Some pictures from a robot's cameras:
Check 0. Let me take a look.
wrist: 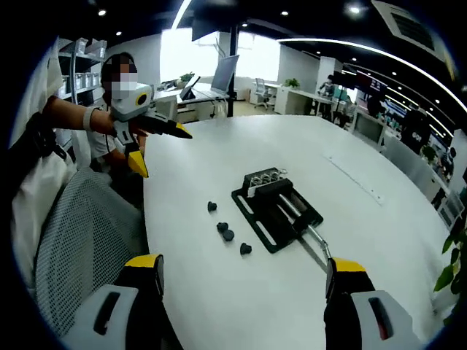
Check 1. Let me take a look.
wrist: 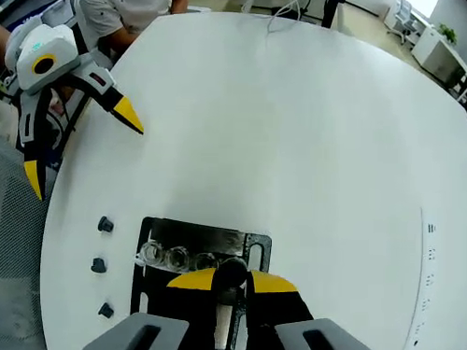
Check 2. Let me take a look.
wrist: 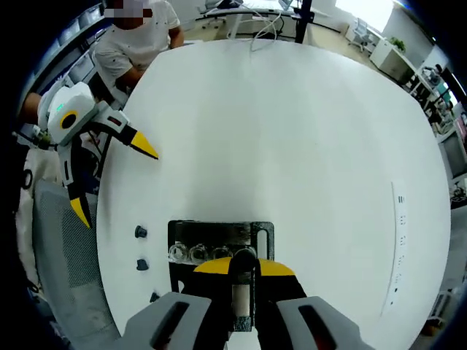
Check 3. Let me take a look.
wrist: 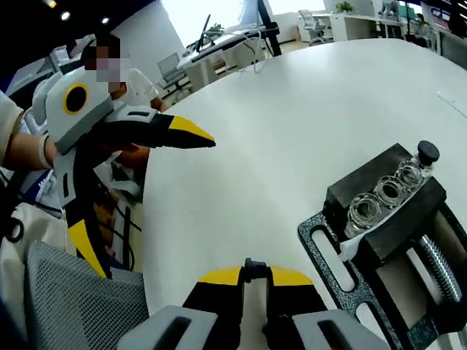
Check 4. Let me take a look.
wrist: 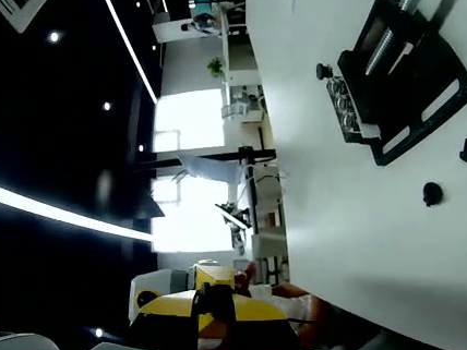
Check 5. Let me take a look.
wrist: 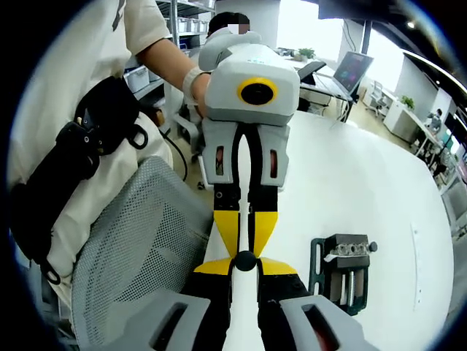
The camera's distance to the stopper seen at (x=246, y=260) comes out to 5 inches.
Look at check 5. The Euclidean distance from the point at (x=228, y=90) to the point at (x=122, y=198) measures 7 inches.
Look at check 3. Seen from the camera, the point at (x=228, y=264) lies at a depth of 6 inches.
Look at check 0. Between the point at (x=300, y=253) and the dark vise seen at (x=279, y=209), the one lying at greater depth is the dark vise seen at (x=279, y=209).
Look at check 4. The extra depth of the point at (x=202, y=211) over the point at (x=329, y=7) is 158 inches.
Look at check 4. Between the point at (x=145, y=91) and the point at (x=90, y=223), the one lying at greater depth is the point at (x=145, y=91).
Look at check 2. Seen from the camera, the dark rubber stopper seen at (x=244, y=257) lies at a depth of 5 inches.
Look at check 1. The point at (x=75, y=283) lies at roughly 7 inches from the camera.
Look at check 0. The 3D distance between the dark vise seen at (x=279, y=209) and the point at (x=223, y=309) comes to 8 inches.
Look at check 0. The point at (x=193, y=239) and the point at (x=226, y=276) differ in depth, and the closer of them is the point at (x=226, y=276).
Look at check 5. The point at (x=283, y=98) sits 4 inches from the camera.
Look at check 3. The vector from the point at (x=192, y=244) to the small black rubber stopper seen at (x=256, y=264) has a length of 3 inches.
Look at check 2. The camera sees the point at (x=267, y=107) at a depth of 9 inches.
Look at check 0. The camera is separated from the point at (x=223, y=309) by 6 inches.
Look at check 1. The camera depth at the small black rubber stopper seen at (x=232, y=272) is 4 inches.
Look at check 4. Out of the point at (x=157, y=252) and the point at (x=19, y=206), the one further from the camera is the point at (x=157, y=252).
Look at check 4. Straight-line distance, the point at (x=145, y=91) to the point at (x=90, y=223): 123 inches.
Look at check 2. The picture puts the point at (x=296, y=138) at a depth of 9 inches.
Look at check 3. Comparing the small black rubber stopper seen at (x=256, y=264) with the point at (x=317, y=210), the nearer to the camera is the small black rubber stopper seen at (x=256, y=264).
